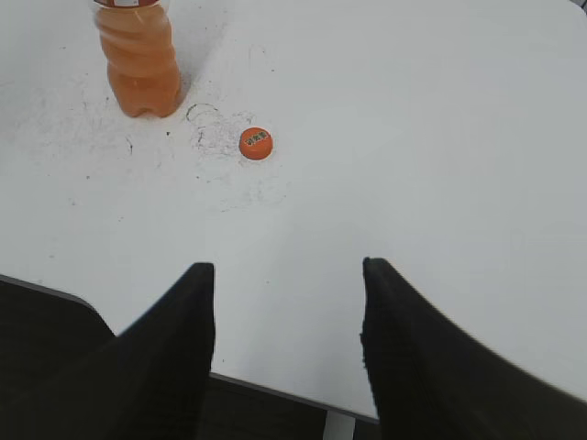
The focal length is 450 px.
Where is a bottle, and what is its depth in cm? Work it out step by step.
Position in the image: (135, 27)
Endpoints: (108, 61), (174, 51)
Apparent size = √((174 − 108)² + (61 − 51)²) = 67 px
Real size ≈ 5.2 cm
Depth = focal length × real size ÷ apparent size = 450 × 5.2 ÷ 67 = 34.9 cm
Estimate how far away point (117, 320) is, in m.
0.311
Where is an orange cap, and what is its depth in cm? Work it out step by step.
Position in the image: (255, 139)
Endpoints: (239, 143), (272, 143)
Apparent size = 272 − 239 = 33 px
Real size ≈ 2.9 cm
Depth = focal length × real size ÷ apparent size = 450 × 2.9 ÷ 33 = 39.5 cm
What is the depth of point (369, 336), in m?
0.110
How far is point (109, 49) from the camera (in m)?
0.352
